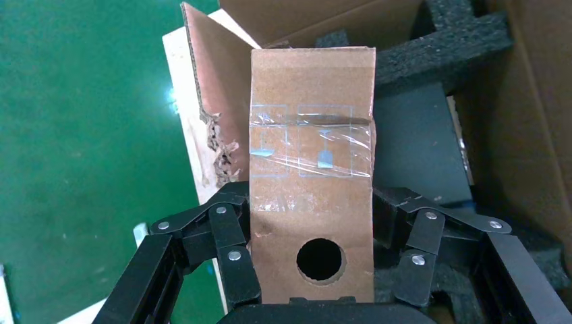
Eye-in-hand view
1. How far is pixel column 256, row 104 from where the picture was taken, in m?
Roughly 0.131 meters.
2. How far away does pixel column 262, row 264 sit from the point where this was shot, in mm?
Depth: 130 millimeters.
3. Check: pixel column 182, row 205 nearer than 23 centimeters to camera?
no
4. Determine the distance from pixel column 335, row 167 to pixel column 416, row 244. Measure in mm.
Around 45 millimeters.
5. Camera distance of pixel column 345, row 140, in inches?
Somewhere near 5.0 inches.
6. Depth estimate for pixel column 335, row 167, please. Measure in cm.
Depth: 12.7 centimeters.
